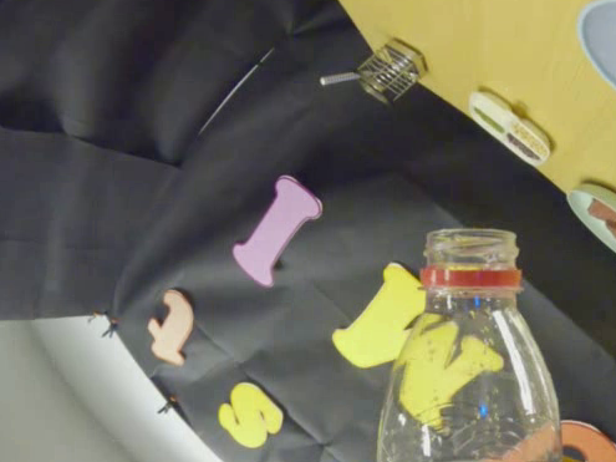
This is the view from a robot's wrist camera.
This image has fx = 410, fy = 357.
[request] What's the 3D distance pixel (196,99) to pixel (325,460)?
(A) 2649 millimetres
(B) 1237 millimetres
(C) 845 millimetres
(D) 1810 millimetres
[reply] B
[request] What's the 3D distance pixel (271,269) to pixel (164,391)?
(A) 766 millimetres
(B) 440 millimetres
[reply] A
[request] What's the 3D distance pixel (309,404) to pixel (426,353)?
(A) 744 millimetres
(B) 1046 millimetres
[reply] B
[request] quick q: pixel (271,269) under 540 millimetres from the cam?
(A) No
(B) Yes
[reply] A
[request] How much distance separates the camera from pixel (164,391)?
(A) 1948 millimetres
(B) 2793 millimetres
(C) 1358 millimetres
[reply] C
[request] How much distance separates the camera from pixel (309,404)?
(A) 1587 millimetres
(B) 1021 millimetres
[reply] B
